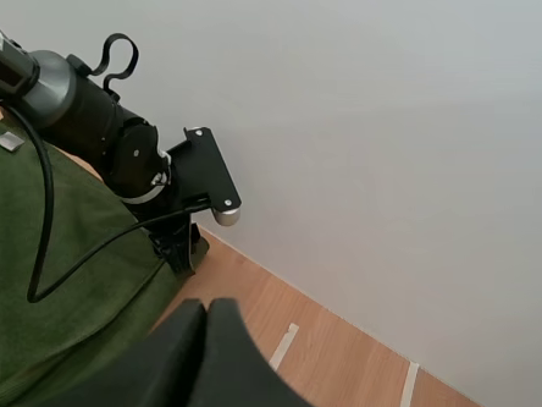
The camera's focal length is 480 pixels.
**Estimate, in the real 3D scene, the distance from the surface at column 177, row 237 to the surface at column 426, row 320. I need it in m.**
approx. 0.333 metres

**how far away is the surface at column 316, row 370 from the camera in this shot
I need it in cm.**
approx. 57.8 centimetres

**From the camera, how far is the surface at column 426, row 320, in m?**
approx. 0.606 metres

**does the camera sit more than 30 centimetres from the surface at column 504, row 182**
yes

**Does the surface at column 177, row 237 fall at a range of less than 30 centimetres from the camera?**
no

